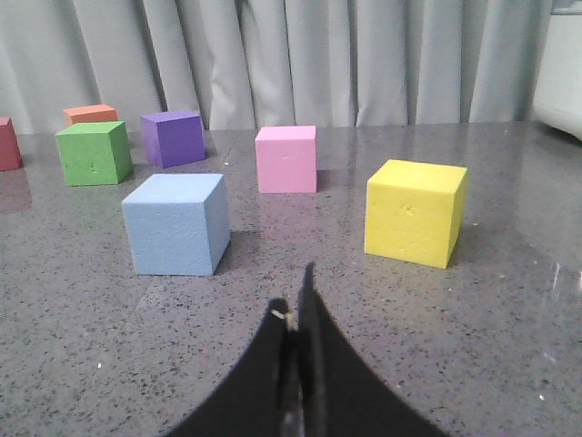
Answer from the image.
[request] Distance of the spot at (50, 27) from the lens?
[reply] 72.7 cm
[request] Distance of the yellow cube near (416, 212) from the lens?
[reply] 31.9 cm
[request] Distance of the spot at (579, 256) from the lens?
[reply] 33.5 cm
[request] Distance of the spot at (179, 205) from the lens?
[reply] 31.0 cm
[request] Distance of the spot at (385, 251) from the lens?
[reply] 34.3 cm
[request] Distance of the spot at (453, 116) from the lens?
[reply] 75.2 cm
